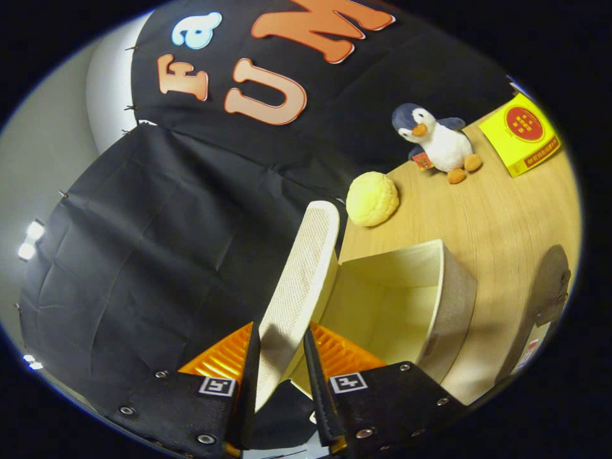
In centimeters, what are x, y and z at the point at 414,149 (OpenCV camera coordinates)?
(27.1, -22.4, 43.0)

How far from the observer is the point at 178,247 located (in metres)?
0.729

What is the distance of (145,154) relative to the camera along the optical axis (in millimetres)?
792

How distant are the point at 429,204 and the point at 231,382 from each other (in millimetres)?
535

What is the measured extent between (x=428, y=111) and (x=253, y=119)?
67.9cm

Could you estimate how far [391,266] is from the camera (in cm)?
29.8

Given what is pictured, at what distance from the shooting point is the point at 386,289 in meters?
0.394

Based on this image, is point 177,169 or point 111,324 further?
point 177,169

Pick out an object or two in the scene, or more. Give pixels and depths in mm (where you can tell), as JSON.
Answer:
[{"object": "storage box", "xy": [438, 299], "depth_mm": 159}, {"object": "plush penguin", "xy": [437, 141], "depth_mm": 352}, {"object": "wood-grain table", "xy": [490, 217]}, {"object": "flat yellow packet", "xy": [521, 134]}, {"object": "box lid", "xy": [298, 281]}]

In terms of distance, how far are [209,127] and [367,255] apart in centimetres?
96.9

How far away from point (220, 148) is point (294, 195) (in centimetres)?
49.2

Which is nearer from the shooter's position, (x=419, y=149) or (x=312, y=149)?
(x=419, y=149)

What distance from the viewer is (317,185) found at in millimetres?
1050

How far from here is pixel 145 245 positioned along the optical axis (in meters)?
0.661

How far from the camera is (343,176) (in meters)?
0.998

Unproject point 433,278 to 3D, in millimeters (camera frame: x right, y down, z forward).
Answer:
(204, 84, 279)

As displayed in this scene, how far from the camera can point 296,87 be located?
0.550 metres

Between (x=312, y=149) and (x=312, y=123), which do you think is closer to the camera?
(x=312, y=123)
